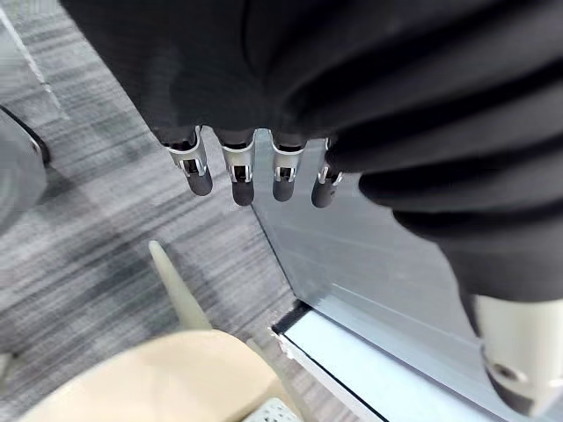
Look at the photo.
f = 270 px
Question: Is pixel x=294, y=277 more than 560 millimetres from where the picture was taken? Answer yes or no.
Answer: Yes.

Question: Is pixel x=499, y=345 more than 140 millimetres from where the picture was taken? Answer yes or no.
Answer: No.

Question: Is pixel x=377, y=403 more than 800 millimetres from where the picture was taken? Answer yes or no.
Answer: No.

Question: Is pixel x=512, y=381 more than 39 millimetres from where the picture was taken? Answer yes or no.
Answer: Yes.

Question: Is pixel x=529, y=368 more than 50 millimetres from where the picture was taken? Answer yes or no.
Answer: Yes.

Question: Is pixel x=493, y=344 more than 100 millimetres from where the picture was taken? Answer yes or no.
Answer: No.

